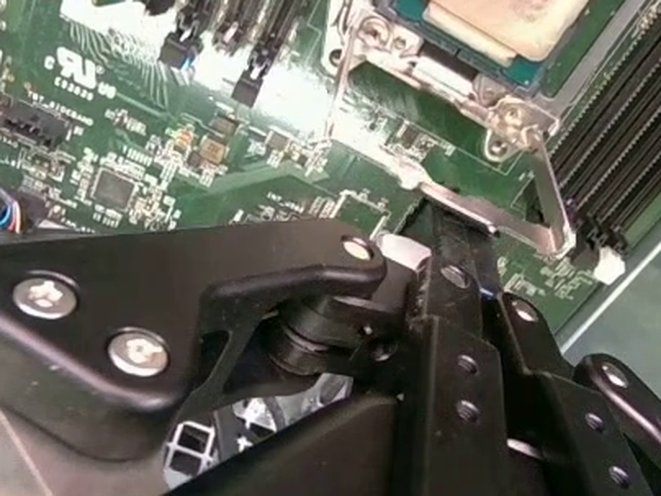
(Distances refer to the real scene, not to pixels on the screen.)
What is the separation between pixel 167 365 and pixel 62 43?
153 mm

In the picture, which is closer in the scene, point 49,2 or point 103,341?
point 103,341

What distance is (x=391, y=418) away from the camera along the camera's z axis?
8.4 centimetres

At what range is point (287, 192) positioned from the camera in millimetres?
215

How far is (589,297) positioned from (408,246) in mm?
121

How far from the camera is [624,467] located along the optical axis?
0.082m

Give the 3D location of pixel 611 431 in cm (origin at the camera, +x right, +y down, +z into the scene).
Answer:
(4.1, 2.7, 8.9)

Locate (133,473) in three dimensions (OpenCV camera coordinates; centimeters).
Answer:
(-2.1, 2.4, 7.0)

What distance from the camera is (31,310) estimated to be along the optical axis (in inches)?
2.76

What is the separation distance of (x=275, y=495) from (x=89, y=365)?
23mm

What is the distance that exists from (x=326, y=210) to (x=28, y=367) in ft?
0.508

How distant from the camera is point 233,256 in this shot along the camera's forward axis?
0.315ft

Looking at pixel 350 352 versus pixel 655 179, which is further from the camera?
pixel 655 179

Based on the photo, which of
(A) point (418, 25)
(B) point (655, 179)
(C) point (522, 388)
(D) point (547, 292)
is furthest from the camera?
(D) point (547, 292)

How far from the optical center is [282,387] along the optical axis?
10.7cm

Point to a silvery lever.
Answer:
(545,193)

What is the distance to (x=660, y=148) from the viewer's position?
7.57 inches

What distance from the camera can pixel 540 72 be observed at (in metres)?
0.181
